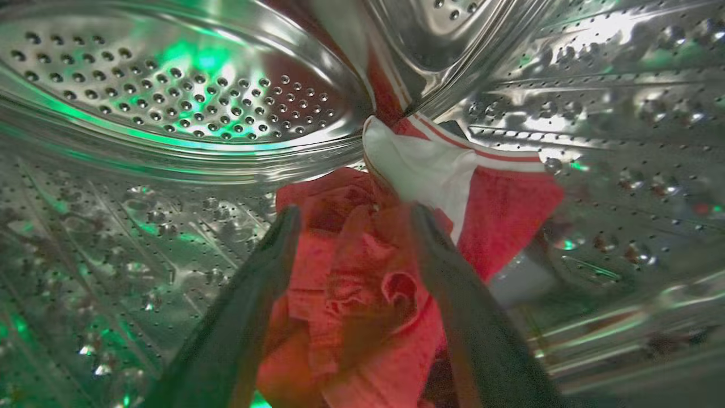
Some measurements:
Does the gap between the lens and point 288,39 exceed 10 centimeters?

Yes

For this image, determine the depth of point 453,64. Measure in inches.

Approximately 12.3 inches

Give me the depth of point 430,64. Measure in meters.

Approximately 0.310 meters

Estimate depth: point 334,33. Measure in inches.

Approximately 10.7 inches

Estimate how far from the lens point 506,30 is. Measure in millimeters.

Approximately 281 millimeters

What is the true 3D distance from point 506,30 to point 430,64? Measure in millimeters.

Approximately 81 millimeters

